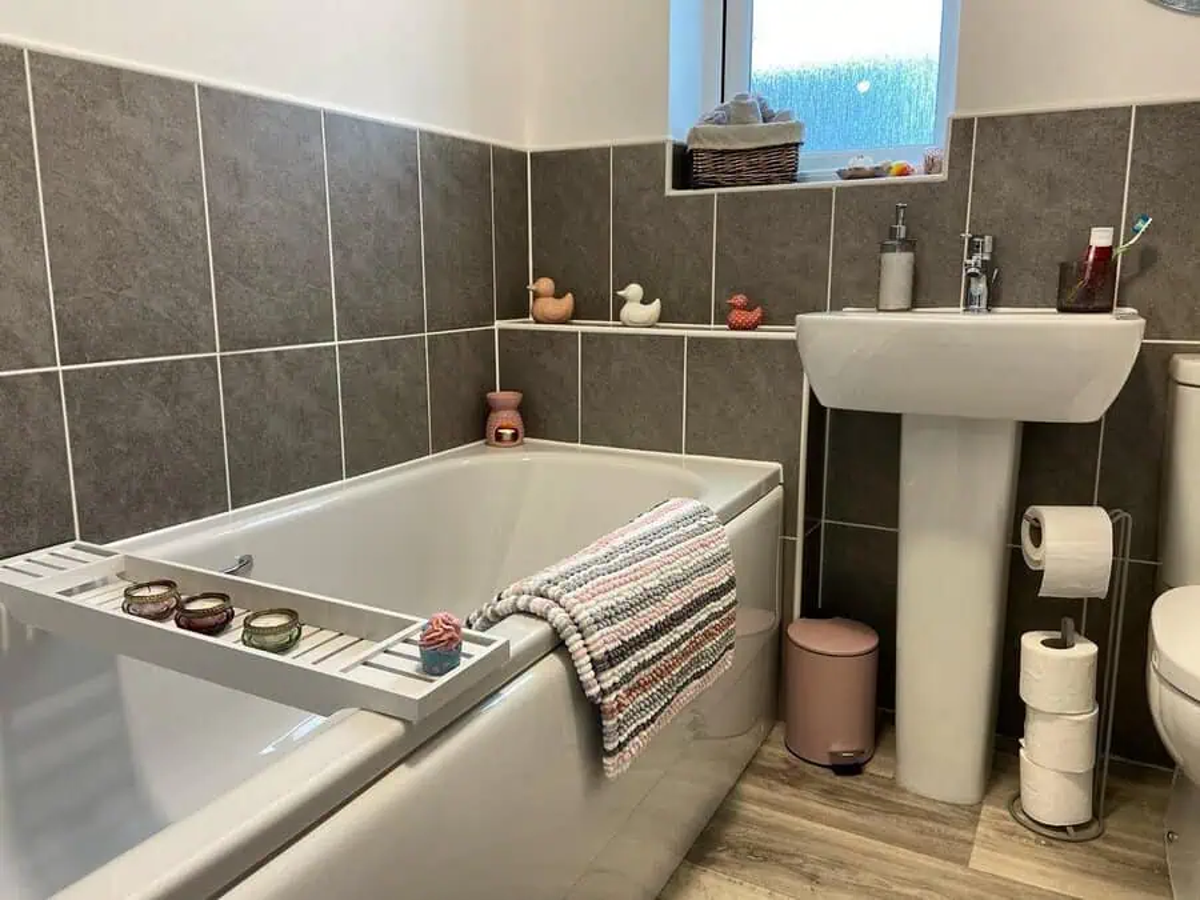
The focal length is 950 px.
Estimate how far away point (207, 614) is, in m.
1.090
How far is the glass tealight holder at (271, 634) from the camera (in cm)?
103.7
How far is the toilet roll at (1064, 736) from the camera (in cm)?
160.4
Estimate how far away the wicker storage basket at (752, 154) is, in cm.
204.1
